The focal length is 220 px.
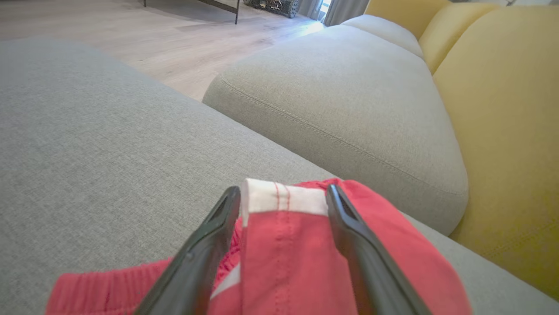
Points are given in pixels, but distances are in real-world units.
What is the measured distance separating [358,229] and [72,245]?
157mm

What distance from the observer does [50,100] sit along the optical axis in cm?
20.2

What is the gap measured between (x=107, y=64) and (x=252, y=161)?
0.269 metres

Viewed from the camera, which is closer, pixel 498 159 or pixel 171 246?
pixel 171 246

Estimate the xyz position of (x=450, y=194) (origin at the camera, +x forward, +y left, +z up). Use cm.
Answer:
(36.5, -29.6, -3.4)

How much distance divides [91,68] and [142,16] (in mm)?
1686

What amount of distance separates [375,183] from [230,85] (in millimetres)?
321

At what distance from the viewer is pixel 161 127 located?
21.6cm

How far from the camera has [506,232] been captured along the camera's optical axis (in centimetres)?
32.3

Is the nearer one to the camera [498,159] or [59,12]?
[498,159]

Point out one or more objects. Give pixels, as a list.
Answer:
- white band (300, 199)

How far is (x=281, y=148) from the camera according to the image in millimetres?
272

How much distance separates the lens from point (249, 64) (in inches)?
17.75

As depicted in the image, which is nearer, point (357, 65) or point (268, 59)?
point (268, 59)

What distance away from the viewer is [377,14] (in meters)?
2.081

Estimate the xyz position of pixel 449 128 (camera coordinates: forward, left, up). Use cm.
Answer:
(51.4, -41.3, 11.2)

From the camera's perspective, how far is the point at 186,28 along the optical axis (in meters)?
1.488

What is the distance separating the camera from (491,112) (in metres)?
0.479
